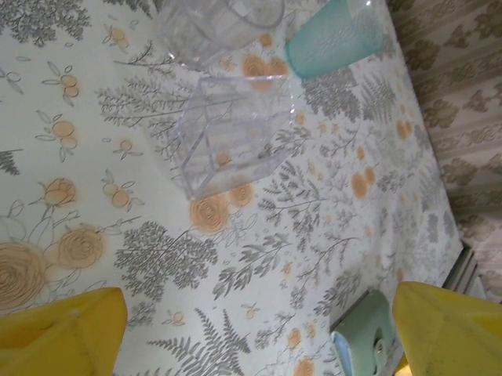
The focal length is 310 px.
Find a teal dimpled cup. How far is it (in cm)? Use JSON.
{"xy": [343, 33], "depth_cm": 31.8}
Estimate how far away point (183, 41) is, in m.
0.26
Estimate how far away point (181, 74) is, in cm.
28.1
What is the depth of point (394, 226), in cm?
49.9
